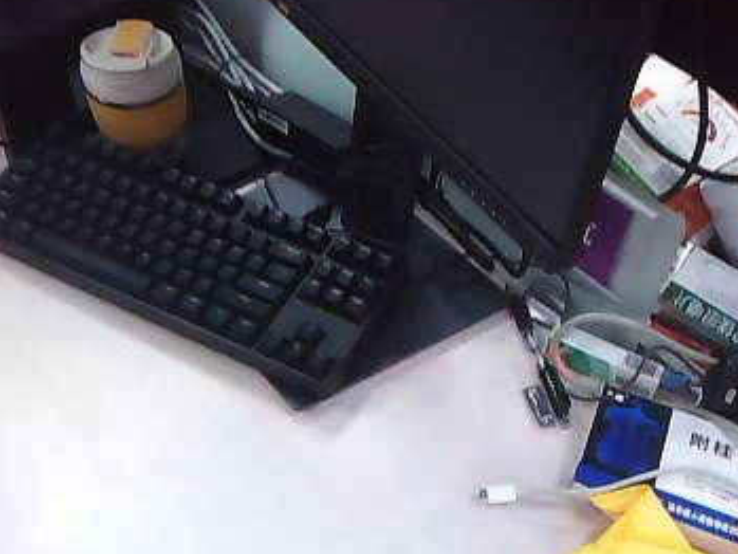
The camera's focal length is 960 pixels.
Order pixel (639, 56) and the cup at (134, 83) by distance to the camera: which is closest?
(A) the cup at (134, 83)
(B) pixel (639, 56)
B
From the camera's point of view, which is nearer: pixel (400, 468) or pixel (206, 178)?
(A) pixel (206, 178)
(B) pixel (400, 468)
B
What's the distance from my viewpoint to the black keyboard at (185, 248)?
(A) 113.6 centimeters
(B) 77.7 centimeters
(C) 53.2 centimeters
B
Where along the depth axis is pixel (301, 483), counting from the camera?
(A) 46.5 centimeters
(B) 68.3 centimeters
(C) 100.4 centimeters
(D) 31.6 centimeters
B
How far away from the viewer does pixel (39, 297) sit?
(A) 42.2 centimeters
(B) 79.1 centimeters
B
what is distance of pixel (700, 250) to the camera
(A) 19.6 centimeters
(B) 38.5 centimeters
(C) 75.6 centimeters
C
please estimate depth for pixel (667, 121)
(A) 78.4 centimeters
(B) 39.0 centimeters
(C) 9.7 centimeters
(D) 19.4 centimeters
A
